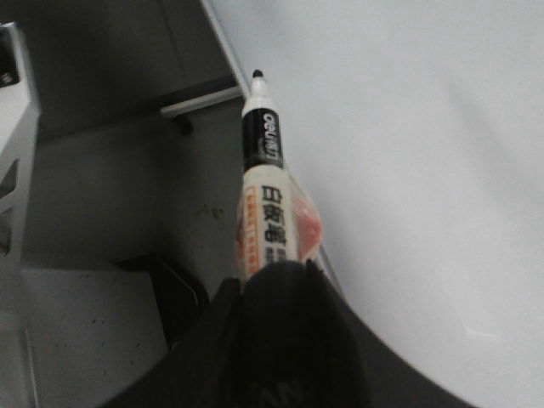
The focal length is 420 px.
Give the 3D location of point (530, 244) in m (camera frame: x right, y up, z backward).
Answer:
(0.169, -0.032, -0.274)

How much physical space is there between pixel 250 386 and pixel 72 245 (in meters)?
1.175

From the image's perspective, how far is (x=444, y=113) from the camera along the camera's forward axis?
1.026 ft

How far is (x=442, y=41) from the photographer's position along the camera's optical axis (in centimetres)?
30.9

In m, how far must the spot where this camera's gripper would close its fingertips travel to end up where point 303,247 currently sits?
0.023

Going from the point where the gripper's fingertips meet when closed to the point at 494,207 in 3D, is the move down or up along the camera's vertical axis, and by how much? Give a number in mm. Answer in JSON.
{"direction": "up", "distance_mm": 23}

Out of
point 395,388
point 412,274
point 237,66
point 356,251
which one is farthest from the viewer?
point 237,66

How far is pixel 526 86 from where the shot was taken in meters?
0.268

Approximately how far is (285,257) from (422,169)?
246mm

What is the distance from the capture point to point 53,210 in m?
1.155

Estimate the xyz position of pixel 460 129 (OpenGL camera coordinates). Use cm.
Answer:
(13.8, 4.7, -30.5)

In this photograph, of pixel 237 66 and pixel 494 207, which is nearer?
pixel 494 207

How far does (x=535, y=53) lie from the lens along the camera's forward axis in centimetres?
26.2

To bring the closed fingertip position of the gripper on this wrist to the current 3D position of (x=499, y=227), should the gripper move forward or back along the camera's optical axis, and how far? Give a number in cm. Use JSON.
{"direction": "forward", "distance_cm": 17.2}

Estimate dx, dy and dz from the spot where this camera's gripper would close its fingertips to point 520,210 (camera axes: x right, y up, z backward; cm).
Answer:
(16.2, 2.1, -16.1)

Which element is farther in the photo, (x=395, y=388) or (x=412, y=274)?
(x=412, y=274)

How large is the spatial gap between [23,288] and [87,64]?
64.0cm

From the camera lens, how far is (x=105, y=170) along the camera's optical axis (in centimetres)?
120.1

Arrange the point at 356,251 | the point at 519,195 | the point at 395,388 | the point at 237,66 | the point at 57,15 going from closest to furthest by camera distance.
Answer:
the point at 395,388 → the point at 519,195 → the point at 356,251 → the point at 237,66 → the point at 57,15

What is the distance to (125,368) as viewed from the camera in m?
0.689

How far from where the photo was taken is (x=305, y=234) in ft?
0.453

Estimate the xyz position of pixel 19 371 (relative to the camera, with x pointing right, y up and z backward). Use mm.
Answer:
(-290, -206, -488)

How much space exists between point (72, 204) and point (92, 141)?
19.9 cm

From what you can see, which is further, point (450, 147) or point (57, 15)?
point (57, 15)

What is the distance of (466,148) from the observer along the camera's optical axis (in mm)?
303

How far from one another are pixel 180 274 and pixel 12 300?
0.505m

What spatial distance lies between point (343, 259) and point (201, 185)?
2.722 ft
